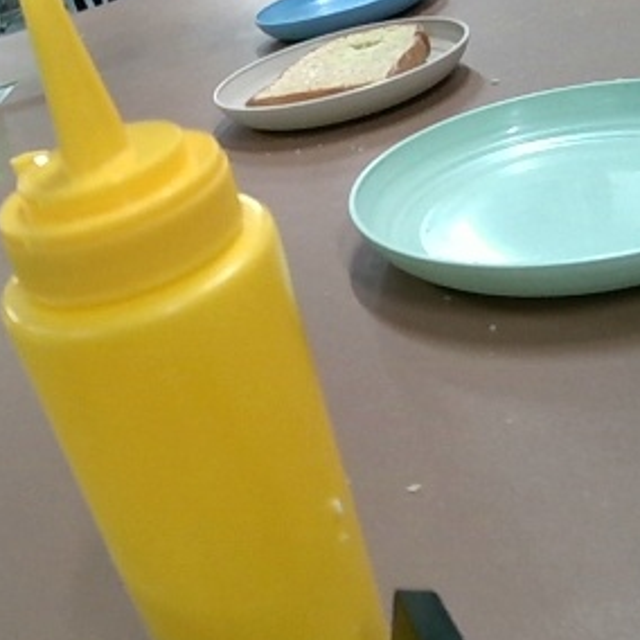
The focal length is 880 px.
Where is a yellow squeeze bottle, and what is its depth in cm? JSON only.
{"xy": [149, 314], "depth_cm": 12.4}
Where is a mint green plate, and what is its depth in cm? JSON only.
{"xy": [627, 183], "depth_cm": 39.8}
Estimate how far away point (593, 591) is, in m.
0.220
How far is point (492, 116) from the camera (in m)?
0.476
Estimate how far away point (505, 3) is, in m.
0.792
